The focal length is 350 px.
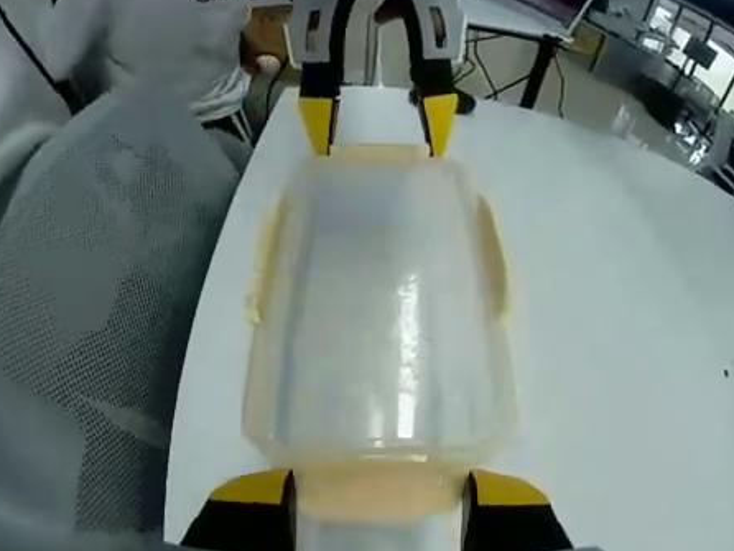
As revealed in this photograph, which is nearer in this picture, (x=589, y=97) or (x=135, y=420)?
(x=135, y=420)

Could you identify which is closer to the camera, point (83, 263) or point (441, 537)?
point (441, 537)

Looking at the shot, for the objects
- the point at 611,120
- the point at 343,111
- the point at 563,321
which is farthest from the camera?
the point at 611,120

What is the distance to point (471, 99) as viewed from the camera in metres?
0.469

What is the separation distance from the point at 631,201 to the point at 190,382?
58.5cm

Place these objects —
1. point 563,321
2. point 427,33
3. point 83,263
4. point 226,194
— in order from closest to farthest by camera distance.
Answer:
point 427,33 → point 83,263 → point 563,321 → point 226,194

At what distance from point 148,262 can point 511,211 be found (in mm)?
366

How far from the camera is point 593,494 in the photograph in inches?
7.33

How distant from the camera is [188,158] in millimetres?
321

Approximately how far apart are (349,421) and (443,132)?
0.581 feet

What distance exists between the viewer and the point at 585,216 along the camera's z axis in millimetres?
362

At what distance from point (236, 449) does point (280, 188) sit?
10.15 inches

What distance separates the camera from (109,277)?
8.80 inches

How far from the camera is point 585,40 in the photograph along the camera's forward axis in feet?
9.579

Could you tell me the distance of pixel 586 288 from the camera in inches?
11.76

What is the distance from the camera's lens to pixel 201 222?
33.3cm

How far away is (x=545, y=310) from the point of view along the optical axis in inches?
11.07

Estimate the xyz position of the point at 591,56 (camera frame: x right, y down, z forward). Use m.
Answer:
(2.714, -2.769, 2.961)

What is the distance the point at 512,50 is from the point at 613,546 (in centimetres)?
359.4

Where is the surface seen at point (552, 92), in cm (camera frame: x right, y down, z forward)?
(155.2, -159.0, 235.2)

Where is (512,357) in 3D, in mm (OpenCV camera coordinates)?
(116, 64, 253)

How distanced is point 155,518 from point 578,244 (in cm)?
48.7

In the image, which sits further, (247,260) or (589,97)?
(589,97)
